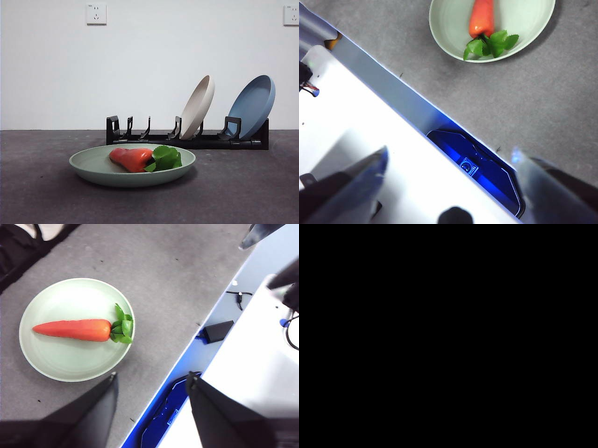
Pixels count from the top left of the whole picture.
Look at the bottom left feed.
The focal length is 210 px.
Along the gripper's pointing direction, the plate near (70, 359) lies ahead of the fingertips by 0.228 m.
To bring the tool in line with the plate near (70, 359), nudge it left.
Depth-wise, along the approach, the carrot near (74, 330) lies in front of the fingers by 0.237 m.
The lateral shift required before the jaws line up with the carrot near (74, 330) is 0.137 m to the left.
